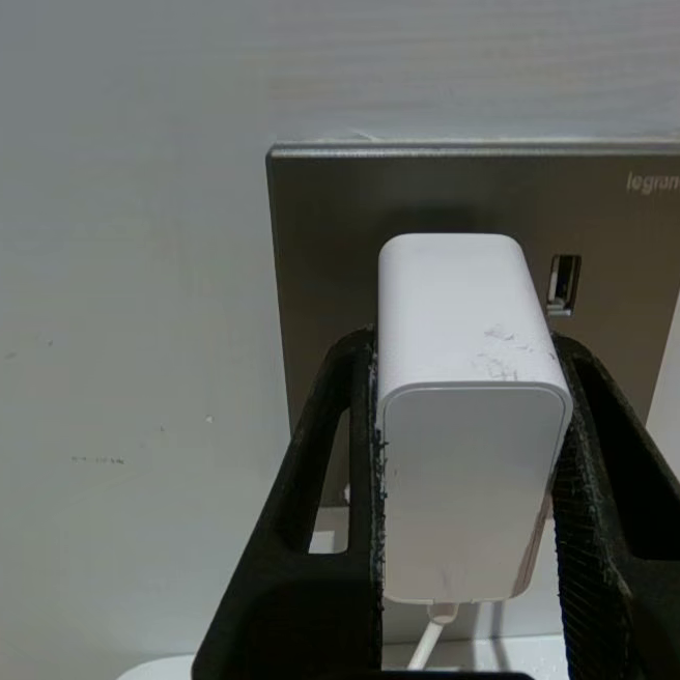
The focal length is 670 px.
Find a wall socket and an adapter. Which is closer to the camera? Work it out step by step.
Wall socket: pixel (317, 206), depth ≈ 13.6 cm
Adapter: pixel (469, 415), depth ≈ 11.1 cm
Comparison: 11.1 < 13.6
Closer to the camera: adapter
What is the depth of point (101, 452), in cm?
17.3
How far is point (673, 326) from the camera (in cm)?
16.3
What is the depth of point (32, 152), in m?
0.13
